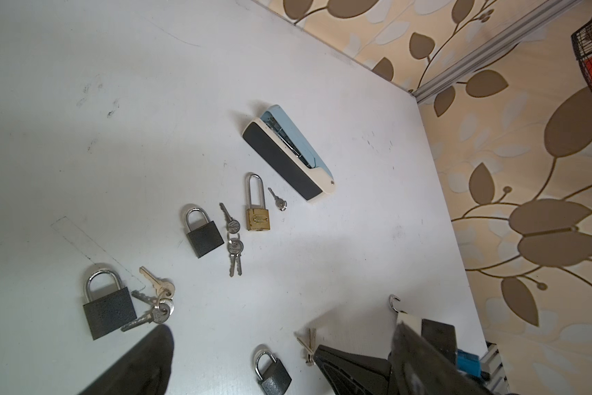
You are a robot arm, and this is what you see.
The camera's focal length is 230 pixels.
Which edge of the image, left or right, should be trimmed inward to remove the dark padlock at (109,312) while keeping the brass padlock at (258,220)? left
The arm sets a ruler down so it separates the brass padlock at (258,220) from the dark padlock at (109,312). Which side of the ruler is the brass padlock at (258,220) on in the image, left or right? right
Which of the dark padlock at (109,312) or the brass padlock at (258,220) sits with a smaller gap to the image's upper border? the brass padlock
